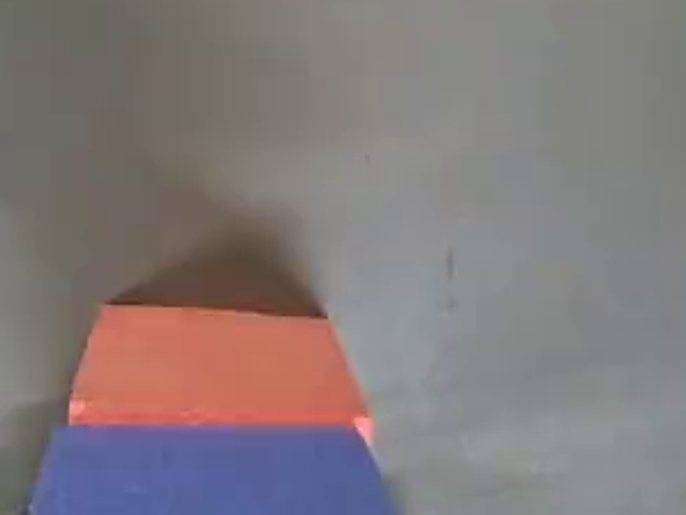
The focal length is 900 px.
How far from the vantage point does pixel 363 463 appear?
0.510 feet

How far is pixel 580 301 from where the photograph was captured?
24.3 centimetres

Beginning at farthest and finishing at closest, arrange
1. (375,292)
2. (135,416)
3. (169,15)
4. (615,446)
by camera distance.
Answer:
1. (615,446)
2. (375,292)
3. (169,15)
4. (135,416)

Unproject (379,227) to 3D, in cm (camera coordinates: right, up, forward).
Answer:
(0.9, 0.7, 23.0)

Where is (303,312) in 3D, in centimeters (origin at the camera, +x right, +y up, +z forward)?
(-1.1, -1.5, 23.3)

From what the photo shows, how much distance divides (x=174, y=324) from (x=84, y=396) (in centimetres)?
4.7

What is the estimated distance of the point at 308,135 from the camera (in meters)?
0.222

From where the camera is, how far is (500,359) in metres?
0.245

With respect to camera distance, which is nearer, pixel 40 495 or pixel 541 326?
pixel 40 495

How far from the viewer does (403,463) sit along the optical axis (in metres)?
0.249

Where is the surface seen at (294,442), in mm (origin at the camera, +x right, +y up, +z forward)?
(-9, -33, 160)

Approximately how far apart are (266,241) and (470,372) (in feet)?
0.218

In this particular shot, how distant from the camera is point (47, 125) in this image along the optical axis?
8.36 inches

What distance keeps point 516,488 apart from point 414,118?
110 millimetres

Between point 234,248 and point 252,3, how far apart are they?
59 millimetres

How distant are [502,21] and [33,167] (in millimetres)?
119

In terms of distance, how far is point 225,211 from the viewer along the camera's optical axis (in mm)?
224

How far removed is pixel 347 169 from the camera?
0.225 metres

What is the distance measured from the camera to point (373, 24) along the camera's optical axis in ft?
0.711

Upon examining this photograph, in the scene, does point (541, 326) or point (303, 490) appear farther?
point (541, 326)

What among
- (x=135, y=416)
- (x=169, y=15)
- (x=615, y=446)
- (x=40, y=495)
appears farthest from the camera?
(x=615, y=446)

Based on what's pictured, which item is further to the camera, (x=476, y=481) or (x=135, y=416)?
(x=476, y=481)

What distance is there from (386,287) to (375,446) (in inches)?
1.82
